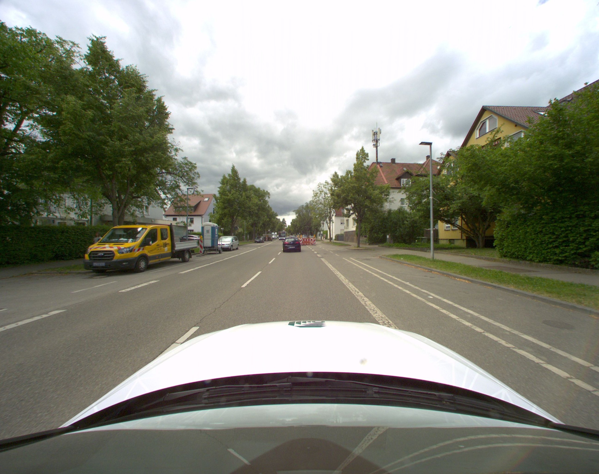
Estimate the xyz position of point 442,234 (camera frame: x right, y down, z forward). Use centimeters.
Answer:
(1553, -9, 2502)

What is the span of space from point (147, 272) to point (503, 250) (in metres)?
16.4

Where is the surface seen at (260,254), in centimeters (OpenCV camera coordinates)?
(-365, 158, 1909)

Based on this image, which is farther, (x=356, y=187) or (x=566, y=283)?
(x=356, y=187)

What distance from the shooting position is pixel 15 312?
4782 millimetres

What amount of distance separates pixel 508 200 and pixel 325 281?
884 cm

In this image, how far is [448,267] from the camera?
9261 millimetres

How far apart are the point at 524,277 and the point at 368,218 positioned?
19.7 meters

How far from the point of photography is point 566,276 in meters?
6.98

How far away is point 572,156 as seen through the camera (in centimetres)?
714

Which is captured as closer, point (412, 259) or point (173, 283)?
point (173, 283)

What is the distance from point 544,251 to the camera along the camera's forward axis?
29.0 feet

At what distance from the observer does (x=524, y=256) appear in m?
9.64

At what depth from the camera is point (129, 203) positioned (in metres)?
22.1

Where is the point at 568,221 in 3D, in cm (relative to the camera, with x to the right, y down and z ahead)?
(937, -50, 793)

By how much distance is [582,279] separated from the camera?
6.58 meters

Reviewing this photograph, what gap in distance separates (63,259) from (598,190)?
25.3 meters

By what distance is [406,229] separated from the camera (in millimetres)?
22008

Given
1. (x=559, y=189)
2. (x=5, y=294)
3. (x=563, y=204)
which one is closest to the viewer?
(x=5, y=294)

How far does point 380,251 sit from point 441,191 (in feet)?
23.0

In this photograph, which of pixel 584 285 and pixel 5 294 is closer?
pixel 584 285

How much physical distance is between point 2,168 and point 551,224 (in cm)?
2323

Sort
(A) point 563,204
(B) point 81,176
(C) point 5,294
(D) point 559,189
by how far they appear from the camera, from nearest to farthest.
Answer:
1. (C) point 5,294
2. (A) point 563,204
3. (D) point 559,189
4. (B) point 81,176
